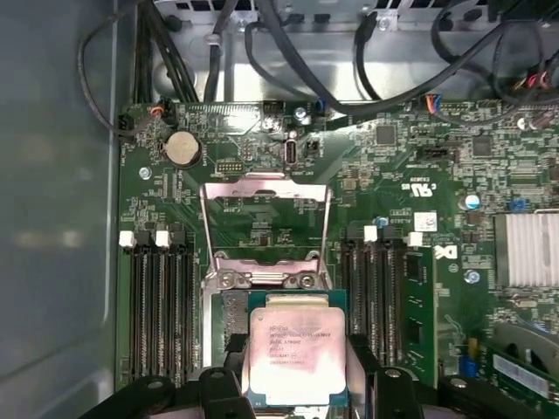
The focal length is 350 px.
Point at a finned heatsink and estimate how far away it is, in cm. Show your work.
Position in the image: (529, 249)
Edge pixels: (526, 213), (526, 286)
Span in pixels = 286 − 213 = 73 px
Real span ≈ 4.2 cm
Distance from the camera = focal length × real span ÷ span in pixels = 350 × 4.2 ÷ 73 = 20.1 cm
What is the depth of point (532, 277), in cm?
19.5
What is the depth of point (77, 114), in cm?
17.3
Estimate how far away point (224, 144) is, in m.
0.211
